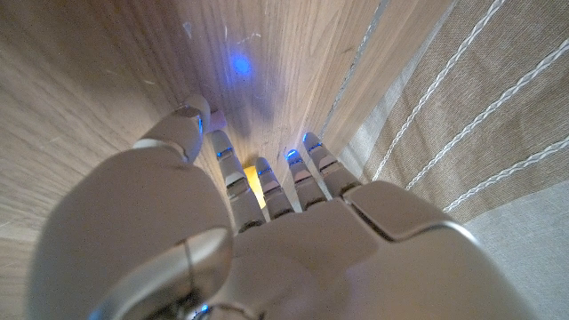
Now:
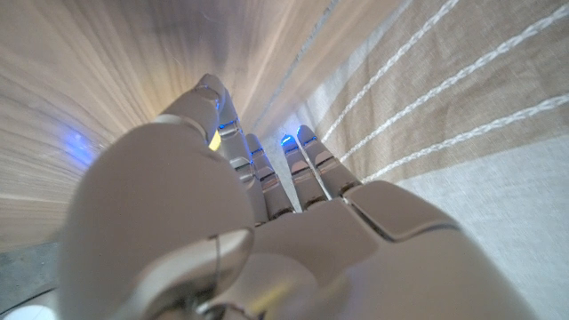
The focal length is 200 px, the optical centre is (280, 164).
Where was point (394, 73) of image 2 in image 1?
[438, 98]
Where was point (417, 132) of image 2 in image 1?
[487, 153]
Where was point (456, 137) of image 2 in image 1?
[545, 150]
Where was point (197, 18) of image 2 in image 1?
[251, 100]
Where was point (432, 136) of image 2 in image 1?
[509, 154]
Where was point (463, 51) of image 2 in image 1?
[515, 59]
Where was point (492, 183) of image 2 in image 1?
out of view
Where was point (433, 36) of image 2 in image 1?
[472, 55]
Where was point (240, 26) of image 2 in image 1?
[281, 96]
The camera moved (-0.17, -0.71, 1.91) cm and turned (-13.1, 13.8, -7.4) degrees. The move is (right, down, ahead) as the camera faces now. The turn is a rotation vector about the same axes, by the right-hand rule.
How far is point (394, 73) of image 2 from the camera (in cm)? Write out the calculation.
In image 1: (438, 98)
Lens distortion: small, but non-square pixels can throw off triangulation
Depth ≈ 45.0 cm
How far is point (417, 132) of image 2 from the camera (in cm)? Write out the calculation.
In image 1: (487, 153)
Lens distortion: small
Without the rotation = (487, 153) rotated by (13.1, -13.8, 7.4) degrees = (411, 132)
Disparity in x = 411 - 417 = -6 px, too small to triangulate
Depth ≈ 47.5 cm
